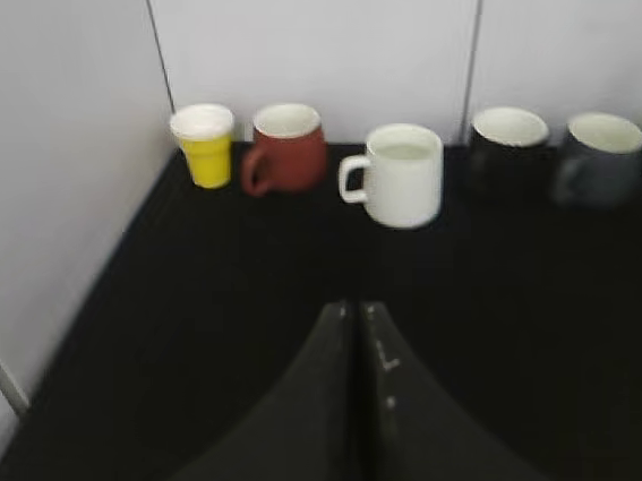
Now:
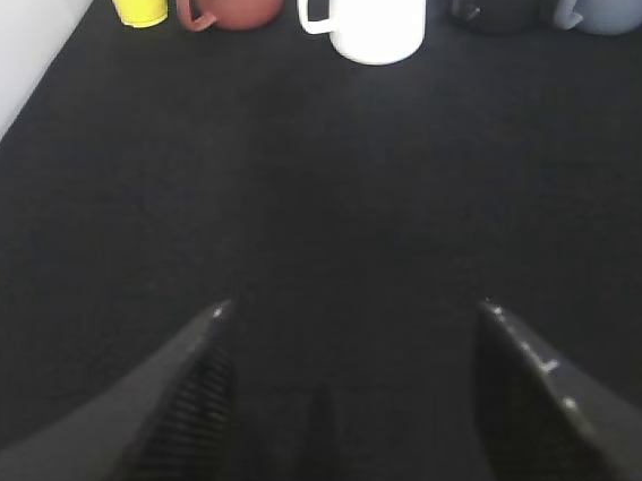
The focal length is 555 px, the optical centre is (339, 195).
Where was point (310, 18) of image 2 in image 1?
[348, 190]
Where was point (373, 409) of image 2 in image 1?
out of view
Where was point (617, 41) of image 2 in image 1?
[605, 216]
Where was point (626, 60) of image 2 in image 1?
[612, 235]
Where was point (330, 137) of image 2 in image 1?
[360, 295]
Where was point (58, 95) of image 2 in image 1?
[143, 249]
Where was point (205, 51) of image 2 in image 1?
[261, 213]
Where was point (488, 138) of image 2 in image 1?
[492, 302]
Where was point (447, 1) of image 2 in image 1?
[462, 173]
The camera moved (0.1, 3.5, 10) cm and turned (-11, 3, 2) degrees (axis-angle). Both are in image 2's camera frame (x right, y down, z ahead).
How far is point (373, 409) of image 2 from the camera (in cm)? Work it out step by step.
Match in image 1: out of view, so can't triangulate
Depth: about 27.0 cm
